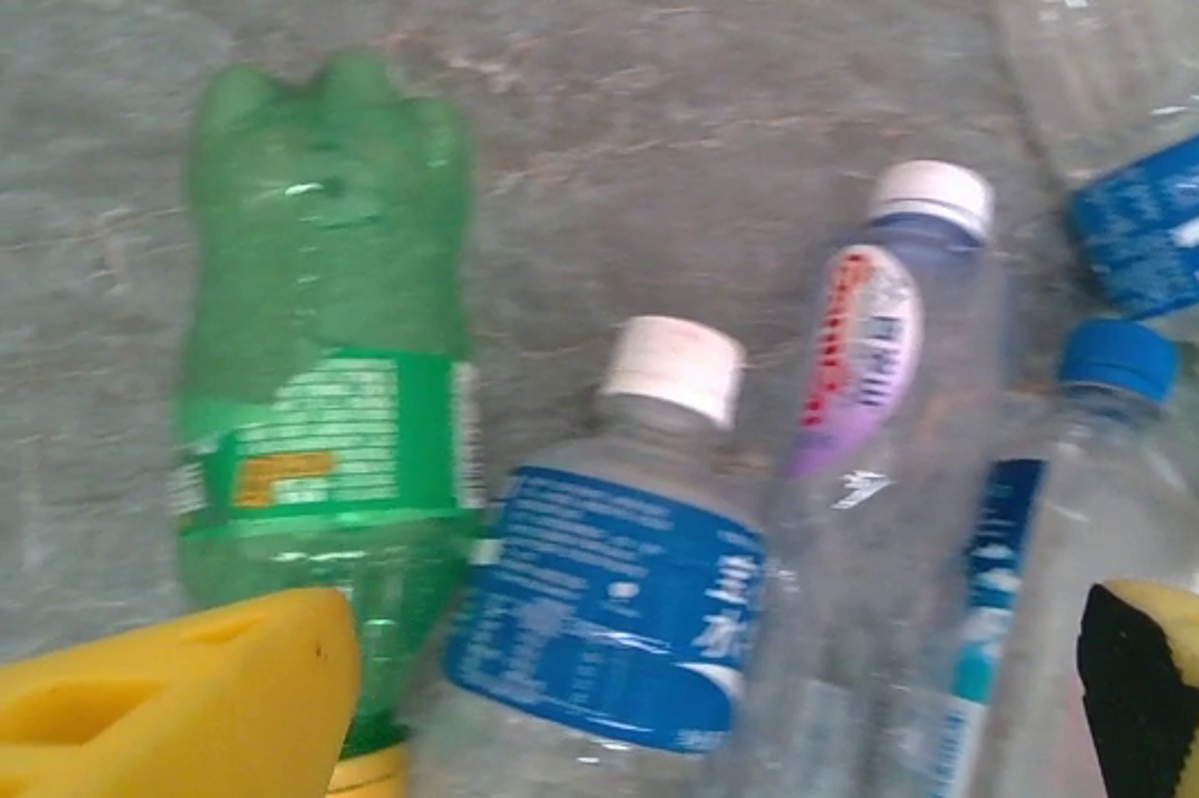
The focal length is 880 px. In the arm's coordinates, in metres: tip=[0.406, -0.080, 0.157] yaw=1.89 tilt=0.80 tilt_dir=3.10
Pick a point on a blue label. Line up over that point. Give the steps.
Blue label: pixel (609, 616)
Where the gripper would land: (575, 600)
Error right in the image: about 0.006 m
Error up in the image: about -0.003 m
Image right, in the arm's axes = (cos(yaw), sin(yaw)) = (cos(1.89), sin(1.89)) = (-0.314, 0.949)
Image up, in the arm's axes = (-sin(yaw), cos(yaw)) = (-0.949, -0.314)
Move = error right * image right + error up * image up = 0.006 * (-0.314, 0.949) + (-0.003) * (-0.949, -0.314) = (0.001, 0.007) m
Goal = tip + move = (0.406, -0.080) + (0.001, 0.007) = (0.407, -0.073) m
Length of the move = sqrt(0.001^2 + 0.007^2) = 0.007 m
Lined up before moving (within 0.02 m)? 0.007 < 0.02, so yes
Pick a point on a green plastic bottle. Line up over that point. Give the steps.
Green plastic bottle: pixel (326, 426)
Where the gripper would land: (575, 600)
Error right in the image: about -0.048 m
Error up in the image: about 0.032 m
Image right, in the arm's axes = (cos(yaw), sin(yaw)) = (cos(1.89), sin(1.89)) = (-0.314, 0.949)
Image up, in the arm's axes = (-sin(yaw), cos(yaw)) = (-0.949, -0.314)
Move = error right * image right + error up * image up = -0.048 * (-0.314, 0.949) + 0.032 * (-0.949, -0.314) = (-0.015, -0.056) m
Goal = tip + move = (0.406, -0.080) + (-0.015, -0.056) = (0.391, -0.136) m
Length of the move = sqrt((-0.015)^2 + (-0.056)^2) = 0.058 m
Lined up before moving (within 0.02 m)? 0.058 >= 0.02, so no
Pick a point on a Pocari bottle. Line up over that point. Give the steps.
Pocari bottle: pixel (1197, 219)
Where the gripper would land: (575, 600)
Error right in the image: about 0.176 m
Error up in the image: about 0.099 m
Image right, in the arm's axes = (cos(yaw), sin(yaw)) = (cos(1.89), sin(1.89)) = (-0.314, 0.949)
Image up, in the arm's axes = (-sin(yaw), cos(yaw)) = (-0.949, -0.314)
Move = error right * image right + error up * image up = 0.176 * (-0.314, 0.949) + 0.099 * (-0.949, -0.314) = (-0.149, 0.136) m
Goal = tip + move = (0.406, -0.080) + (-0.149, 0.136) = (0.257, 0.056) m
Length of the move = sqrt((-0.149)^2 + 0.136^2) = 0.202 m
Lined up before moving (within 0.02 m)? 0.202 >= 0.02, so no
